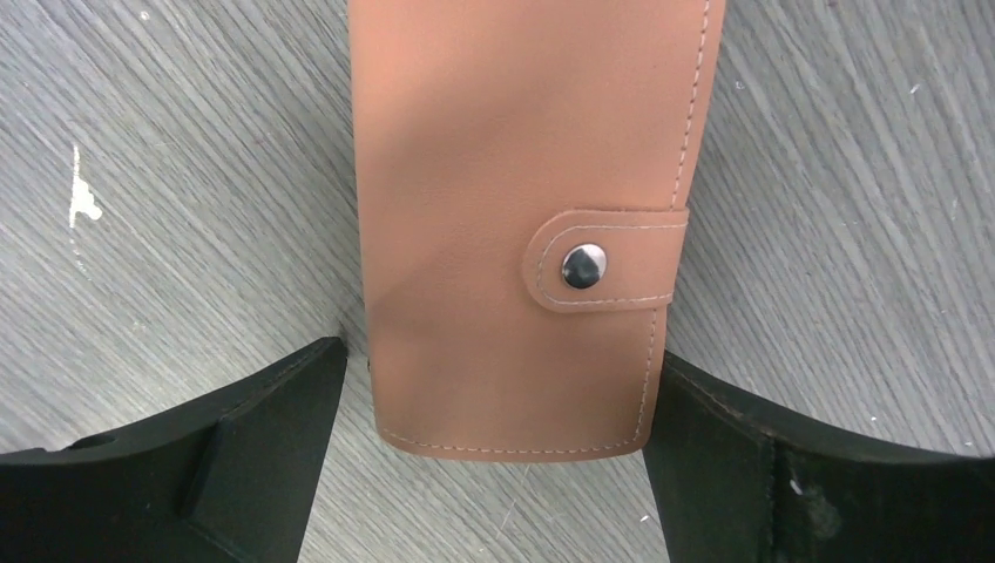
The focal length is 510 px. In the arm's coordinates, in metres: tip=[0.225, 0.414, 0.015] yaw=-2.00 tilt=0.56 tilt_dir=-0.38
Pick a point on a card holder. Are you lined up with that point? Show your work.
Card holder: at (529, 102)
Spot straight below the gripper: (481, 349)
Offset right in the image ≈ 0.010 m
Offset up in the image ≈ 0.067 m
Image right, in the arm's axes = (cos(yaw), sin(yaw)) = (cos(-2.00), sin(-2.00)) = (-0.416, -0.909)
Image up, in the arm's axes = (-sin(yaw), cos(yaw)) = (0.909, -0.416)
Move = offset right × image right + offset up × image up = 0.010 × (-0.416, -0.909) + 0.067 × (0.909, -0.416) = (0.057, -0.037) m
New position = tip + move = (0.225, 0.414) + (0.057, -0.037) = (0.282, 0.377) m
Distance to move = √(0.057² + (-0.037)²) = 0.068 m
Lined up (within 0.02 m)? 0.068 ≥ 0.02, so no
